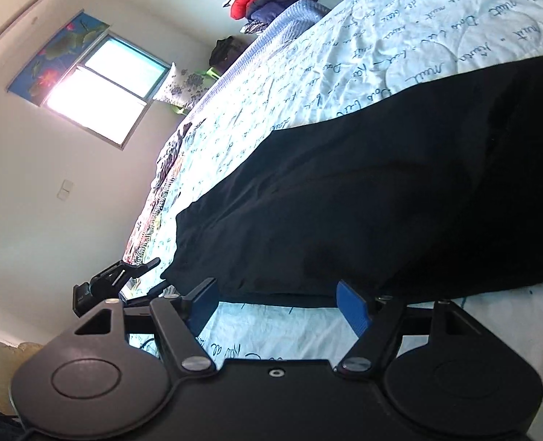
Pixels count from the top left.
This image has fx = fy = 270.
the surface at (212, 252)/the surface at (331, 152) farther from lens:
The surface at (212, 252)
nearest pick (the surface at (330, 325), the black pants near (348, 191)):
The surface at (330, 325)
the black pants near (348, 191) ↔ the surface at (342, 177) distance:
2.1 cm
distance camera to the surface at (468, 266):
12.1 cm
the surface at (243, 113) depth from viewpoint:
64.5 cm
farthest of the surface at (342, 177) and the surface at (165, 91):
The surface at (165, 91)
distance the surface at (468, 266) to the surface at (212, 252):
34.7 cm
